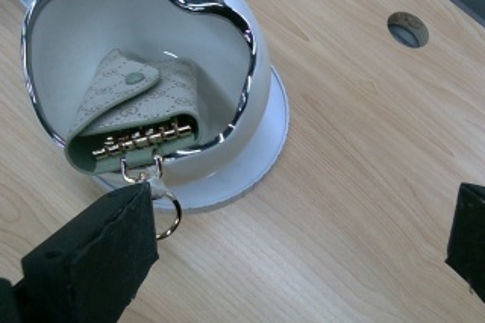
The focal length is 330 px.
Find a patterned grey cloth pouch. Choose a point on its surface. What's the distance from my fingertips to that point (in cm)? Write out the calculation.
Where the fingertips would meet: at (299, 193), depth ≈ 11.2 cm
Patterned grey cloth pouch: at (137, 116), depth ≈ 15.7 cm
Forward = object depth − fingertip depth = 15.7 − 11.2 = 4.5 cm
Right of the fingertips ≈ -7.4 cm
Down from the fingertips ≈ -3.4 cm
Distance = √(forward² + right² + down²) = √(4.5² + (-7.4)² + (-3.4)²) = 9.3 cm
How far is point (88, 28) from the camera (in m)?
0.210
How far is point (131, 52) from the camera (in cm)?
23.2
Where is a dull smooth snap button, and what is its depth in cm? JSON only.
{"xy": [134, 78], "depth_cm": 17.8}
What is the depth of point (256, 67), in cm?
16.8
